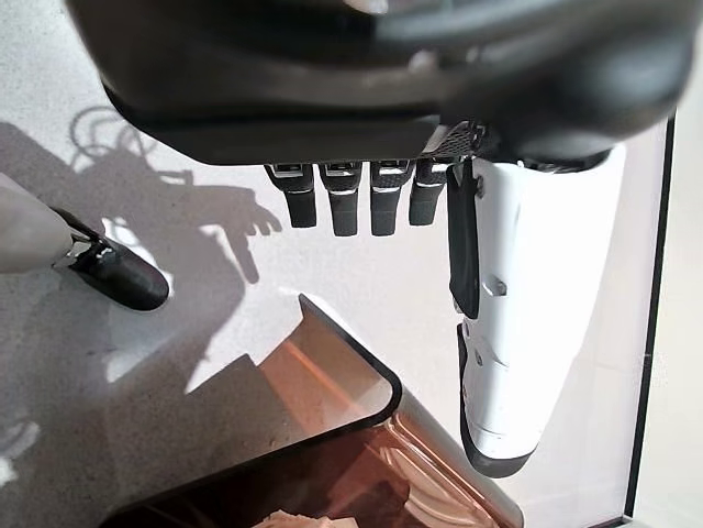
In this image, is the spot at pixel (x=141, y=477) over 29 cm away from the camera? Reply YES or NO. YES
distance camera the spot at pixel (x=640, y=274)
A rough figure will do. About 117 cm
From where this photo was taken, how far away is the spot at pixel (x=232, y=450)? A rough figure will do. About 55 cm
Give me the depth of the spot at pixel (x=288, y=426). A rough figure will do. About 60 cm
